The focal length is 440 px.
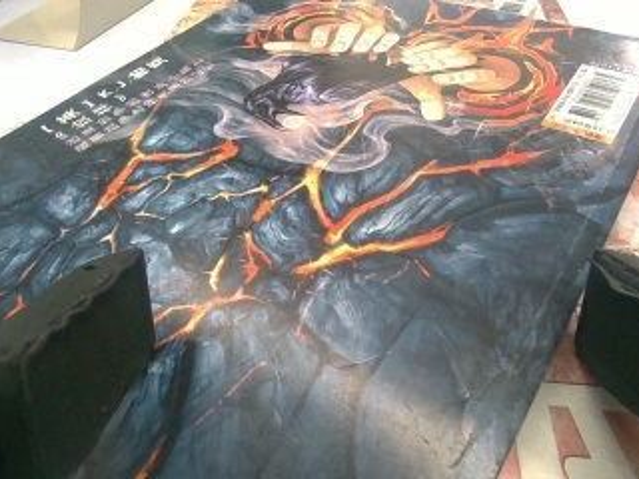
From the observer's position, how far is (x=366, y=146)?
0.13 meters

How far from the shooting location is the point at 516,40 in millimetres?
162

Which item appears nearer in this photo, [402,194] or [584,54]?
[402,194]

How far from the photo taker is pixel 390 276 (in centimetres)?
10.0

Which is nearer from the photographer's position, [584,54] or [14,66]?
[584,54]

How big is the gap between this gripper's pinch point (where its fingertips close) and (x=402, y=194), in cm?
2.2

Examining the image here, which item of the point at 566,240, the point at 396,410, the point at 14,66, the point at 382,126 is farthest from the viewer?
the point at 14,66

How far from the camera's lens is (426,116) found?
0.14 m

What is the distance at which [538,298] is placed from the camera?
0.304ft

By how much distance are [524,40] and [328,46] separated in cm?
7.4

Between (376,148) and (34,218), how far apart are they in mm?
102

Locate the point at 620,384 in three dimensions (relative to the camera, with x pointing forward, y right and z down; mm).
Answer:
(75, 53, 25)

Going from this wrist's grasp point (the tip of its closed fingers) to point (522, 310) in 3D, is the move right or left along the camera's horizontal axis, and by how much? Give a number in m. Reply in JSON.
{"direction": "right", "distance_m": 0.033}

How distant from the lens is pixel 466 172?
120 millimetres

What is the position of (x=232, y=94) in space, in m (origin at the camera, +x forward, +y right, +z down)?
(0.157, -0.031, -0.053)

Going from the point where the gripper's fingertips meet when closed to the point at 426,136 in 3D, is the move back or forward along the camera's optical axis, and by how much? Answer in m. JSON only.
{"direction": "forward", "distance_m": 0.019}

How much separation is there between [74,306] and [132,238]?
5.7 centimetres

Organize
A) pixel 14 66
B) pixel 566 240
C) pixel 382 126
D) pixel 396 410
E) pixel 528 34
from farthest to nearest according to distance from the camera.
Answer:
pixel 14 66
pixel 528 34
pixel 382 126
pixel 566 240
pixel 396 410

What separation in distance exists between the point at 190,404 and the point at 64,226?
0.226 feet

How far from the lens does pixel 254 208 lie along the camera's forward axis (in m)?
0.12

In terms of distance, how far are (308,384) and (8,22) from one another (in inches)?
14.54

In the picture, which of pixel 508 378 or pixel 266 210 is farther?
pixel 266 210

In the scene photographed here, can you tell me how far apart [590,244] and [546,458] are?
49 mm

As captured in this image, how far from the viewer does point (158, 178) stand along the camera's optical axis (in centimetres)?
13.1

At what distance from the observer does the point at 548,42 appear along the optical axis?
15.8cm

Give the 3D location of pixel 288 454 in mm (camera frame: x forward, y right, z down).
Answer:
(78, -6, 39)

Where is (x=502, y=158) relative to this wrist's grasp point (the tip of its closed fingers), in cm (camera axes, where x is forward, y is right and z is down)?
(0.9, 4.1, -2.9)
